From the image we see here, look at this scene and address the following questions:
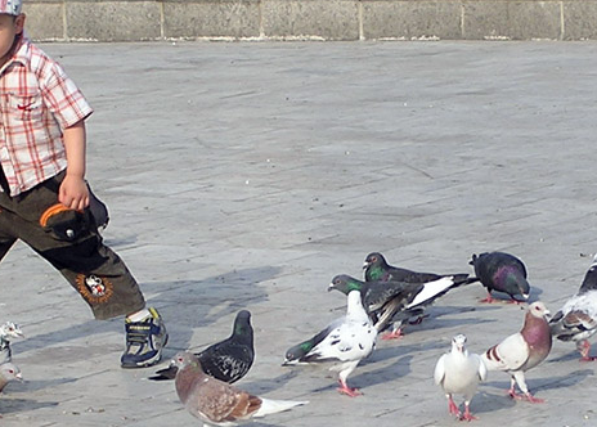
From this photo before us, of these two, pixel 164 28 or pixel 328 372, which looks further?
pixel 164 28

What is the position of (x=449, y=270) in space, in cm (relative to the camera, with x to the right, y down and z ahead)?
(67, 26, 1694)

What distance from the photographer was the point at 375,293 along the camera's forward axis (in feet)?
48.5

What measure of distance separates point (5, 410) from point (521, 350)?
193cm

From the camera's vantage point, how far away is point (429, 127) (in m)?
24.3

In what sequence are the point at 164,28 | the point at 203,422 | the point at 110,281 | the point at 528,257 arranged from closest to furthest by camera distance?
1. the point at 203,422
2. the point at 110,281
3. the point at 528,257
4. the point at 164,28

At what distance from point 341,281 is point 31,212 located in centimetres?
160

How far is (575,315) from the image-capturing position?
1396cm

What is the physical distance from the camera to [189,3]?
1288 inches

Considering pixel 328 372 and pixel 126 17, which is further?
pixel 126 17

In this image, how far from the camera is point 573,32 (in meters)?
30.8

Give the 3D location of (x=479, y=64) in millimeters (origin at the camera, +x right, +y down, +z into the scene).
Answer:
(1387, -1140, 29175)

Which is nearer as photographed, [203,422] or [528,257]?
[203,422]

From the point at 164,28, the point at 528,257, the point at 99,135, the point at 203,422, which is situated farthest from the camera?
the point at 164,28

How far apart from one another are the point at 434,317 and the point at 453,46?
15305 millimetres

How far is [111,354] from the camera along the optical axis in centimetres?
1513

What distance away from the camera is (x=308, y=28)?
106 feet

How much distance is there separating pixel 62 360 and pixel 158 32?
1822cm

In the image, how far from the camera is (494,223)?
1879cm

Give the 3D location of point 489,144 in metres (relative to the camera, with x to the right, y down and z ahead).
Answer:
(1.16, -0.42, 23.00)

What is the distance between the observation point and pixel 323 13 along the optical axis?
32.2m

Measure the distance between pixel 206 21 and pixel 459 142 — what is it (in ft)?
31.9

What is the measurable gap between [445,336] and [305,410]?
1.96m
